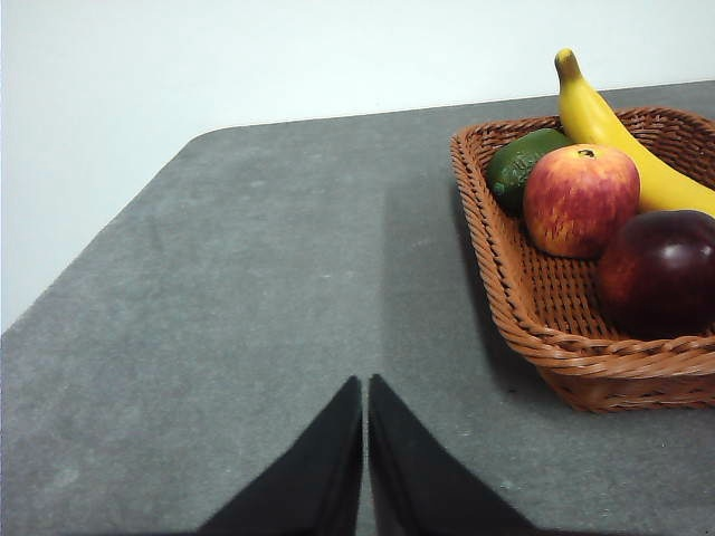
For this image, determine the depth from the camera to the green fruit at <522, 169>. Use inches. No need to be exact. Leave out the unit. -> 14
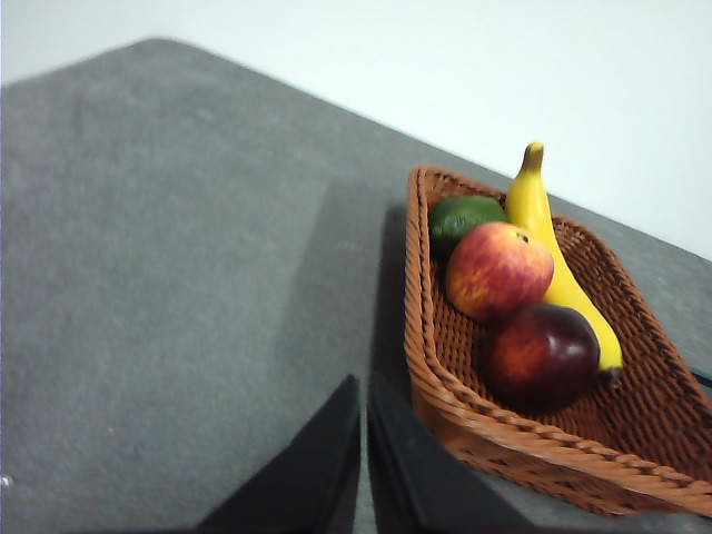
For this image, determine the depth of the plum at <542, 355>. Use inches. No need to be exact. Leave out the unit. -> 11
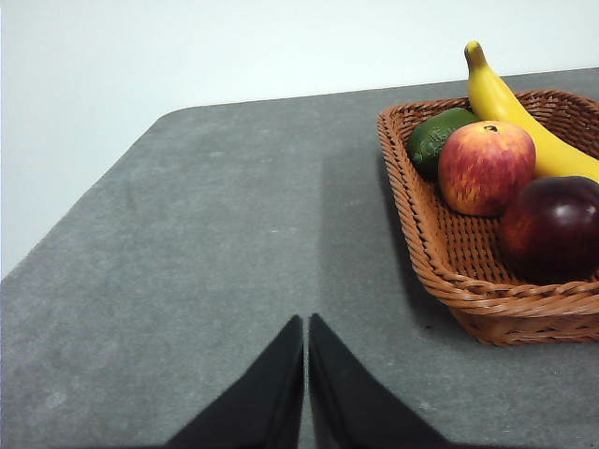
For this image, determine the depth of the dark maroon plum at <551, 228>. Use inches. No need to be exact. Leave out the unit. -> 10
